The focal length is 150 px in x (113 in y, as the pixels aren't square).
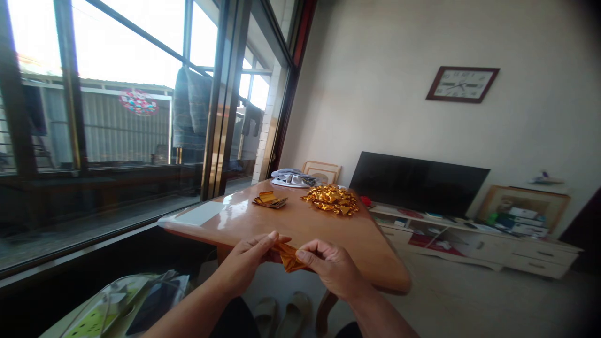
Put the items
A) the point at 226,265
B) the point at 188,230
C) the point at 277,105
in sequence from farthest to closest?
the point at 277,105 > the point at 188,230 > the point at 226,265

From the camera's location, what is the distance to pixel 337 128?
173.8 cm

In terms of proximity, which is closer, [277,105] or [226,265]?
[226,265]

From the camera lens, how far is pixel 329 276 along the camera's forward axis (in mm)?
236

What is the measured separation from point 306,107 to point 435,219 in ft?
7.374

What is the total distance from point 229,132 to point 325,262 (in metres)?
1.044

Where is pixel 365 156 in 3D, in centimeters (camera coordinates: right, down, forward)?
(229.5, -83.0, 539.6)

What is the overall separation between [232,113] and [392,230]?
2039mm

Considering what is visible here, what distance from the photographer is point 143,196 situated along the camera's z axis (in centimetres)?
178.9

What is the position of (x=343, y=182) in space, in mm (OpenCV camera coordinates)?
(516, 156, 1863)

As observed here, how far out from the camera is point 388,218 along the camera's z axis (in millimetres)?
1671

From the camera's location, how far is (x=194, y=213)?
1.983 ft

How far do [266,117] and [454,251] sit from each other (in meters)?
2.985

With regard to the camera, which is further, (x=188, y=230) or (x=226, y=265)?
(x=188, y=230)

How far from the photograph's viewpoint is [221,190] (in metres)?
1.133

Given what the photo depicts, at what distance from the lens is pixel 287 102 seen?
1603 millimetres

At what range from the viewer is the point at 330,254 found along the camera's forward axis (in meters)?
0.269

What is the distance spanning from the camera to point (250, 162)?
7.749ft

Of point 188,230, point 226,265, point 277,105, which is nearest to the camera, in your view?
point 226,265

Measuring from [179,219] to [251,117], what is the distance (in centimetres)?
284.1

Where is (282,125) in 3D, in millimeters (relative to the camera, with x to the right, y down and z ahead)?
(-226, -735, 1743)

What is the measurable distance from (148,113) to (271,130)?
4.666ft
